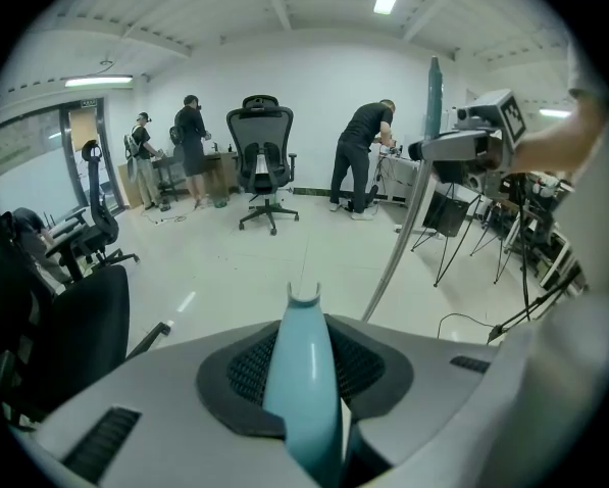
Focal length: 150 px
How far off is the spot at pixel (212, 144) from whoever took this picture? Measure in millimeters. 2130
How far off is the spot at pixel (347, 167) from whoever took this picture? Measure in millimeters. 1645
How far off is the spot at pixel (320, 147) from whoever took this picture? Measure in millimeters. 2087
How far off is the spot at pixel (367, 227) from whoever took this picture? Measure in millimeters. 1661
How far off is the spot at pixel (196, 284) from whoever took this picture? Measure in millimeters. 906
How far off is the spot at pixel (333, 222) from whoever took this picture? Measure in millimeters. 1721
